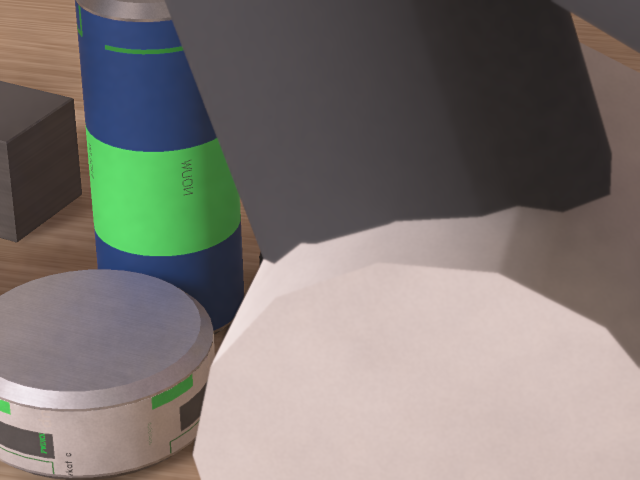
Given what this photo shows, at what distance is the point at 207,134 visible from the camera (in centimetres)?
70.2

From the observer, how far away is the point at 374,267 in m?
0.407

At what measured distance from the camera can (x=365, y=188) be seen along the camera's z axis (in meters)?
0.418

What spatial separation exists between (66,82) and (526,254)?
0.555m

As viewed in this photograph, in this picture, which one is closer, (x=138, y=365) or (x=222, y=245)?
(x=138, y=365)

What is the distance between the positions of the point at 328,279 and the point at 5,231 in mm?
418

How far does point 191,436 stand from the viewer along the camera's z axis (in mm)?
680

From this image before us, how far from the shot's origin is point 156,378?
2.170ft

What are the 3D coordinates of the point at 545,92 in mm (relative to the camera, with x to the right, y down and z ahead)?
(47, -31, 424)

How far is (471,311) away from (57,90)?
0.551 m

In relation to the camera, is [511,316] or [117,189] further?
[117,189]

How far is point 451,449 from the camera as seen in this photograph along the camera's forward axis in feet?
1.392

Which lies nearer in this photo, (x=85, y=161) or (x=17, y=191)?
(x=17, y=191)

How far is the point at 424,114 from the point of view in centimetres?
41.1

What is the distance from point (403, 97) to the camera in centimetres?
40.9

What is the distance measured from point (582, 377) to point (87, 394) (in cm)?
27.7

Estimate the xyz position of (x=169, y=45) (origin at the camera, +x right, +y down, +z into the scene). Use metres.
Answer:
(-0.050, -0.065, 0.679)
